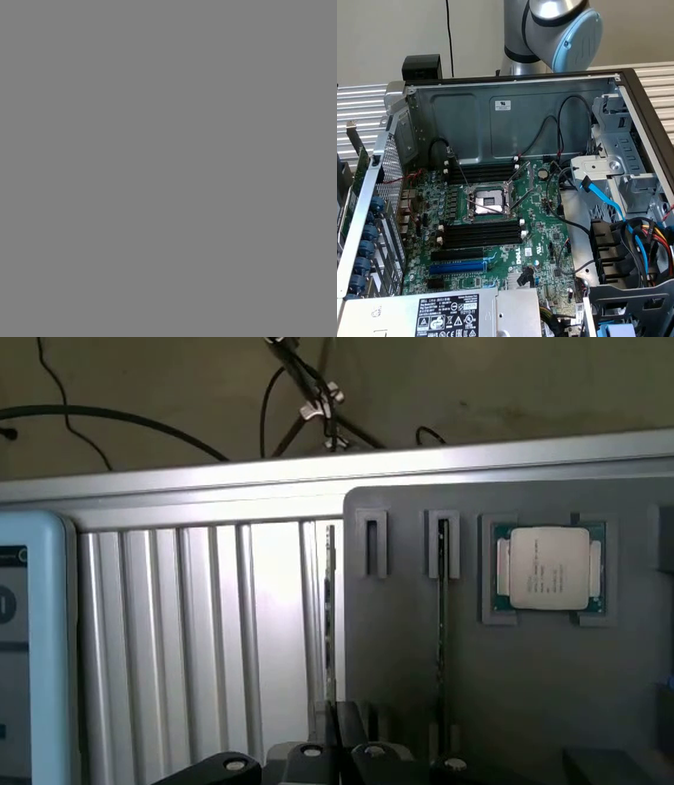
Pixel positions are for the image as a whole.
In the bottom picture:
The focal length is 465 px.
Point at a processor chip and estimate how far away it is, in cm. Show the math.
Pixel: (547, 565)
Opposite edges: (549, 527), (549, 610)
Apparent span = 610 - 527 = 83 px
True span ~ 4.3 cm
Distance = focal length * true span / apparent span = 465 * 4.3 / 83 = 24.1 cm
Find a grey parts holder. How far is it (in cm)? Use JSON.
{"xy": [509, 666], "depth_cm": 25.4}
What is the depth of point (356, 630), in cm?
26.7
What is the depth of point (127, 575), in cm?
30.3
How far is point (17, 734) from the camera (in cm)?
28.1
